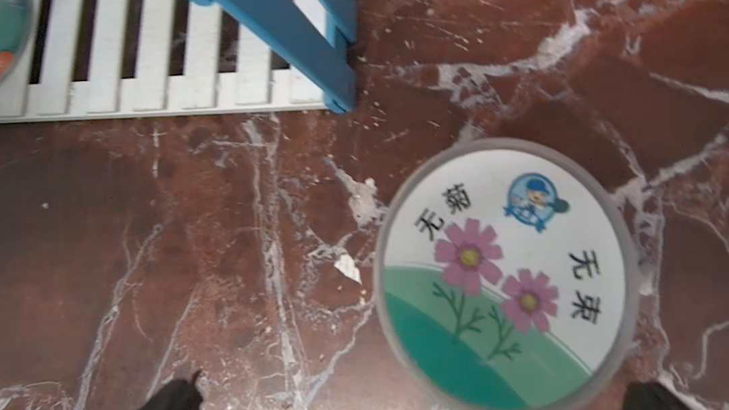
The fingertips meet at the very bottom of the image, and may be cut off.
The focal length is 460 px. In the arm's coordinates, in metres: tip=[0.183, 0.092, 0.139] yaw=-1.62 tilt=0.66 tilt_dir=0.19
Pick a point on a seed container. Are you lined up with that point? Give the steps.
Seed container: pixel (505, 276)
Spot straight below the gripper: (444, 339)
Offset right in the image ≈ 0.020 m
Offset up in the image ≈ 0.019 m
Image right, in the arm's axes = (cos(yaw), sin(yaw)) = (cos(-1.62), sin(-1.62)) = (-0.049, -0.999)
Image up, in the arm's axes = (-sin(yaw), cos(yaw)) = (0.999, -0.049)
Move = offset right · image right + offset up · image up = 0.020 · (-0.049, -0.999) + 0.019 · (0.999, -0.049) = (0.018, -0.021) m
New position = tip + move = (0.183, 0.092) + (0.018, -0.021) = (0.201, 0.071) m
Distance to move = √(0.018² + (-0.021)²) = 0.028 m
Lined up (within 0.02 m)? 0.028 ≥ 0.02, so no
